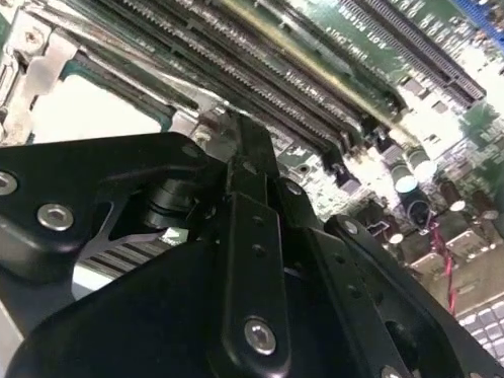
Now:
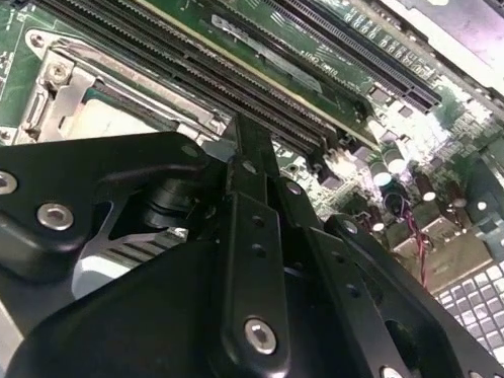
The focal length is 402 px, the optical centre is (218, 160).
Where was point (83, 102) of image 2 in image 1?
[61, 79]
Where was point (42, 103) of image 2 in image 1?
[10, 78]
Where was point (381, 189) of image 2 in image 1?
[401, 195]
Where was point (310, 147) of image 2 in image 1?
[327, 144]
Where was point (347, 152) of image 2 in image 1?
[372, 151]
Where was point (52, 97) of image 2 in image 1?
[22, 71]
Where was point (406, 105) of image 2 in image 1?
[441, 100]
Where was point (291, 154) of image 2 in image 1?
[304, 152]
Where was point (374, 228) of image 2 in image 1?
[391, 240]
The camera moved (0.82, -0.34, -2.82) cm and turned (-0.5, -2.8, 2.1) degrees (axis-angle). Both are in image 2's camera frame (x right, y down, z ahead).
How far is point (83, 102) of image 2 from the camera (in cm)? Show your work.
Same point in image 1: (61, 79)
Lens distortion: small
With the camera's turn undone = (61, 79) rotated by (0.5, 2.8, -2.1) degrees = (80, 82)
Shift in y = 82 − 102 = -20 px
Pixels from centre = 82 − 160 = -78 px
Depth = (focal length × move down − pixels from centre × move ahead) ÷ shift = (402 × (-0.34) − (-78) × (-2.82)) ÷ (-20) = (-136.68 − 219.96) ÷ (-20) = -356.64 ÷ (-20) = 17.8 cm
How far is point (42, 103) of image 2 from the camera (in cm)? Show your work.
Same point in image 1: (10, 78)
Lens distortion: small
With the camera's turn undone = (10, 78) rotated by (0.5, 2.8, -2.1) degrees = (31, 83)
Shift in y = 83 − 103 = -20 px
Pixels from centre = 83 − 160 = -77 px
Depth = (focal length × move down − pixels from centre × move ahead) ÷ shift = (402 × (-0.34) − (-77) × (-2.82)) ÷ (-20) = (-136.68 − 217.14) ÷ (-20) = -353.82 ÷ (-20) = 17.7 cm
